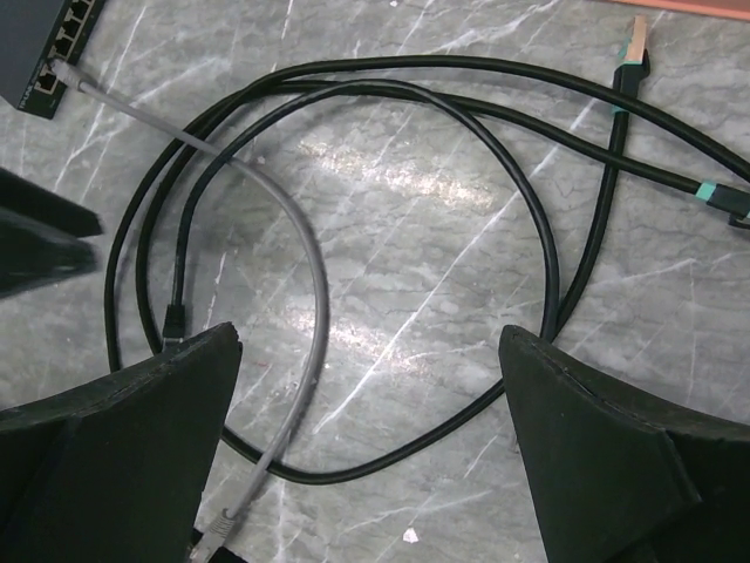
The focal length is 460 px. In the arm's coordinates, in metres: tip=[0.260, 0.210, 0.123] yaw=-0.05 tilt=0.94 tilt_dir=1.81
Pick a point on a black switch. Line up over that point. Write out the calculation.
Black switch: pixel (41, 47)
Spot straight below the gripper: (450, 314)
Error right in the image ≈ -0.288 m
Error up in the image ≈ 0.187 m
Image right, in the arm's axes = (cos(yaw), sin(yaw)) = (cos(-0.05), sin(-0.05)) = (0.999, -0.050)
Image up, in the arm's axes = (-sin(yaw), cos(yaw)) = (0.050, 0.999)
Move = error right · image right + error up · image up = -0.288 · (0.999, -0.050) + 0.187 · (0.050, 0.999) = (-0.278, 0.201) m
New position = tip + move = (0.260, 0.210) + (-0.278, 0.201) = (-0.018, 0.411) m
Length of the move = √((-0.278)² + 0.201²) = 0.343 m
Lined up before moving (within 0.02 m)? 0.343 ≥ 0.02, so no
